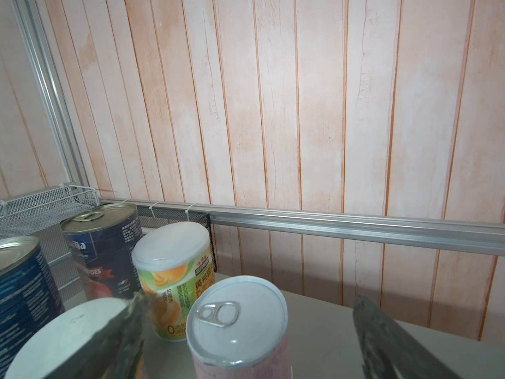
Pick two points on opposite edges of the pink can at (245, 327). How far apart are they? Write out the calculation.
Physical size: about 7.1 cm
Endpoints: (186, 327), (287, 327)
Apparent size = 287 - 186 = 101 px
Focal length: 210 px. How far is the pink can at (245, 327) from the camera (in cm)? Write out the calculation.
Depth = focal length * physical size / apparent size = 210 * 7.1 / 101 = 14.8 cm
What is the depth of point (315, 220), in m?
0.363
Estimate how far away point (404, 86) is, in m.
0.299
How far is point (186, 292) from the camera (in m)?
0.200
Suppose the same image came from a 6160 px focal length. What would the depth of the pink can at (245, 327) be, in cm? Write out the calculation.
Depth = focal length * physical size / apparent size = 6160 * 7.1 / 101 = 433.0 cm
